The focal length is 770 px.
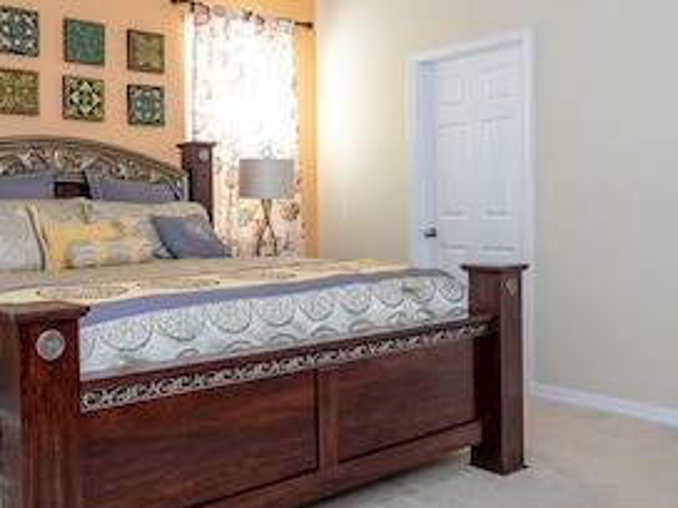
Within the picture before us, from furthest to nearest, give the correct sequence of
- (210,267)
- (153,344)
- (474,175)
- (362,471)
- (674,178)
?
(474,175) > (674,178) > (210,267) > (362,471) > (153,344)

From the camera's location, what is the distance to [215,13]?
194 inches

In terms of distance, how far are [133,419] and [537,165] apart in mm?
3084

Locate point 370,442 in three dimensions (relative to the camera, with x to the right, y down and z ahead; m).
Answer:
(0.09, 0.63, 2.67)

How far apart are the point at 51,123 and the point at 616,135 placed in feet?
9.90

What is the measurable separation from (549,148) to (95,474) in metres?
3.23

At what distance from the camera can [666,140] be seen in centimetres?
395

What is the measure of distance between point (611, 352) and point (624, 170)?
0.93m

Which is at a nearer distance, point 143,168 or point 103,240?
point 103,240

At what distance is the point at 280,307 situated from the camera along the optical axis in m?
2.43

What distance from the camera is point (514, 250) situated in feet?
15.2

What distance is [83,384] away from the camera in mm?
1871

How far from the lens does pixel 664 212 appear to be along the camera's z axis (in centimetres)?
397

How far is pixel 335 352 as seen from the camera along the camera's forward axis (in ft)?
8.28

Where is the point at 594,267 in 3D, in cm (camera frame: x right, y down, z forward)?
(130, 7, 424)

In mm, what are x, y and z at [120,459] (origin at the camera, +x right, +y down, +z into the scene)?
(-570, 533, 1964)

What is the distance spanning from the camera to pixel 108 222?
12.0 ft

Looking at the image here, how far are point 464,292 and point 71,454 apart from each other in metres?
1.77

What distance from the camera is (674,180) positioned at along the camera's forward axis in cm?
393

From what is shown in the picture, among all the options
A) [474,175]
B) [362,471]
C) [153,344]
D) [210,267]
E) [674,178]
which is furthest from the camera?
[474,175]

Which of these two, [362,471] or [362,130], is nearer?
[362,471]

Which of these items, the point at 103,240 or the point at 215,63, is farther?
the point at 215,63

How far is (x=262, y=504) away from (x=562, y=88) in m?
2.93
